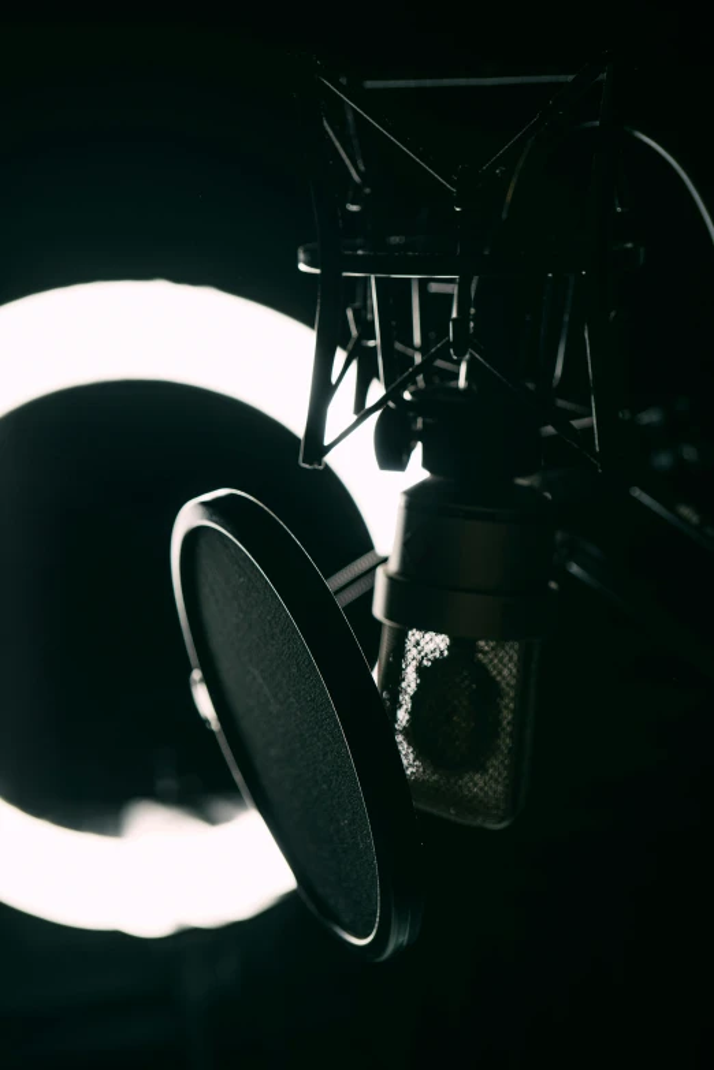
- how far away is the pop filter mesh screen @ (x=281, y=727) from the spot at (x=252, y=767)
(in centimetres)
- 5.2 cm
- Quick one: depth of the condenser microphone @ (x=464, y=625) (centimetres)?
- 41.5 cm
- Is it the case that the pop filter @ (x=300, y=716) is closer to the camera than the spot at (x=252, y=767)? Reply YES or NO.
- YES
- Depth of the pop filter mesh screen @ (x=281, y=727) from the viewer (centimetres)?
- 45.3 cm
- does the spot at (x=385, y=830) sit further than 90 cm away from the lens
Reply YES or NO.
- NO
